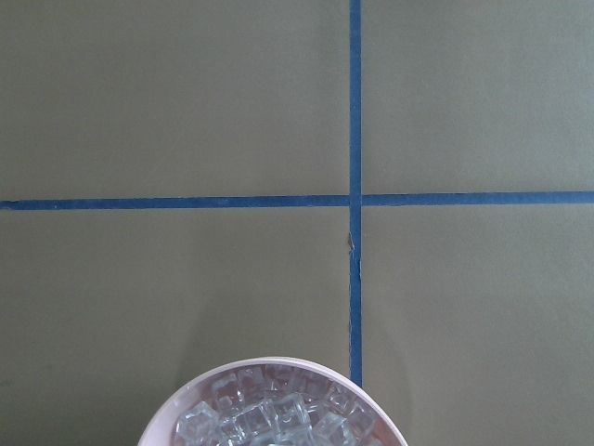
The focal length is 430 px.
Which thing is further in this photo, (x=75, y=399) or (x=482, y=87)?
(x=75, y=399)

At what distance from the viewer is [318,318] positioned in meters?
0.380

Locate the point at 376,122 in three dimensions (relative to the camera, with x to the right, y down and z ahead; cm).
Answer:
(7.0, -8.9, 38.6)

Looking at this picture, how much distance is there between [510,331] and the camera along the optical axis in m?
0.361

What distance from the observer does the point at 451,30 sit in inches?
15.08

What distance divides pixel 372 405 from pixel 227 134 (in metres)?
0.263

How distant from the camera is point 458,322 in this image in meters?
0.366

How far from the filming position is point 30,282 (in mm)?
419

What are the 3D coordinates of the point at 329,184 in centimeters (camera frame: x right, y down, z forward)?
(2.9, -3.4, 38.7)

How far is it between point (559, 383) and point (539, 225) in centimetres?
13.1

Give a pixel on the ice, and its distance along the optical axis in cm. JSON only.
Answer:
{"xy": [269, 416], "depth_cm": 32.2}

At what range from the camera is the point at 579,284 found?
35.6 centimetres

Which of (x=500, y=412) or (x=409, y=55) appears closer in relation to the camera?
(x=500, y=412)

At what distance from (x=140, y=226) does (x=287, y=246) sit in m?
0.142

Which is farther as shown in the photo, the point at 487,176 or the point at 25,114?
the point at 25,114

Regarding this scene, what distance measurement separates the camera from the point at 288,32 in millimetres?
402

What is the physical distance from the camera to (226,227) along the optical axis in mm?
397

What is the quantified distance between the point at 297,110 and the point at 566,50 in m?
0.239
